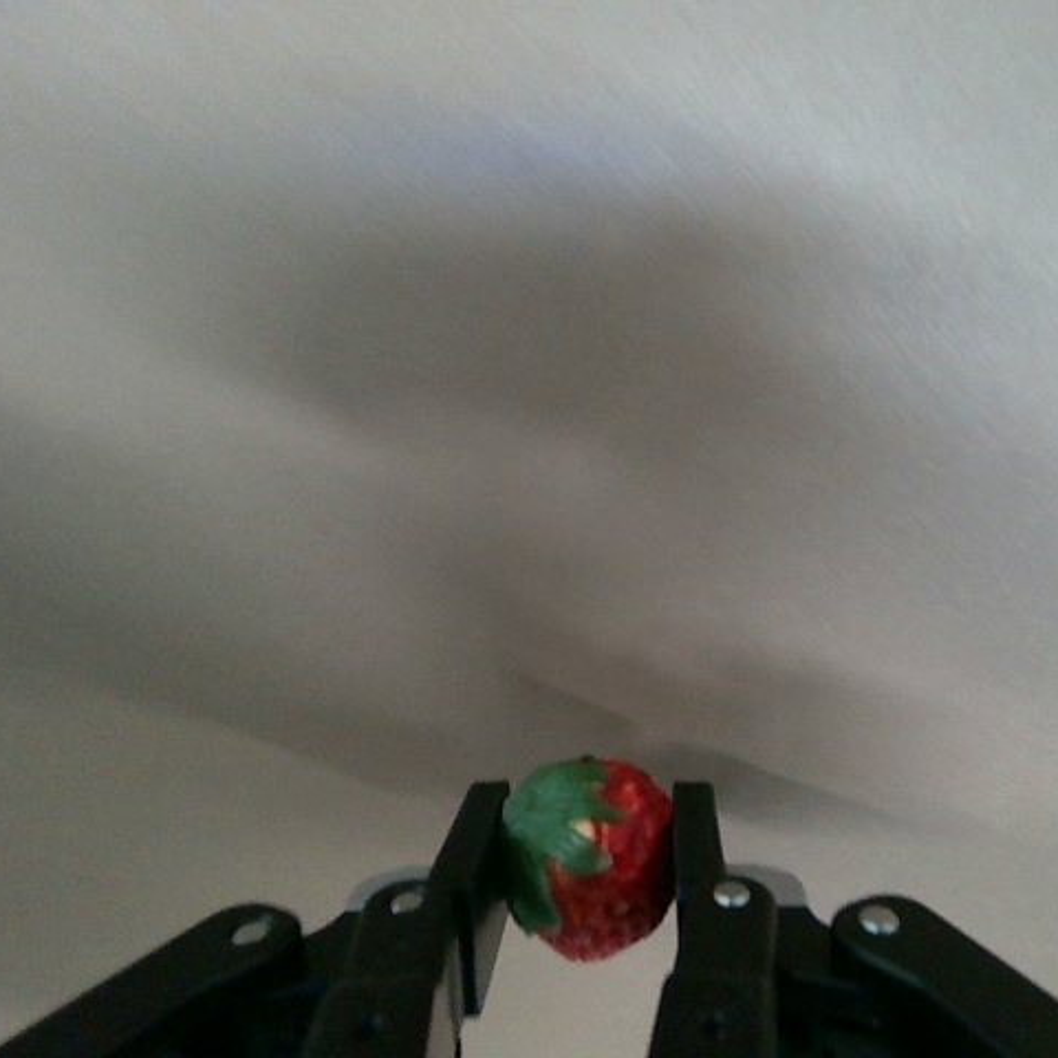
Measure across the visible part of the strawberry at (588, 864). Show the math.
Actual size ≈ 3.0 cm
Edge pixels: (585, 759), (591, 959)
Size in pixels = √((591 - 585)² + (959 - 759)²) = 200 px
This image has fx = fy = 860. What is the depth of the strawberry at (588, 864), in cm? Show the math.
Depth = focal length × actual size / size in pixels = 860 × 3.0 / 200 = 12.9 cm
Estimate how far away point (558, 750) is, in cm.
16.6
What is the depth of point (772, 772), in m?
0.164
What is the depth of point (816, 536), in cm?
15.1
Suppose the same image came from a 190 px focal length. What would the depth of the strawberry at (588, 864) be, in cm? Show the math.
Depth = focal length × actual size / size in pixels = 190 × 3.0 / 200 = 2.9 cm
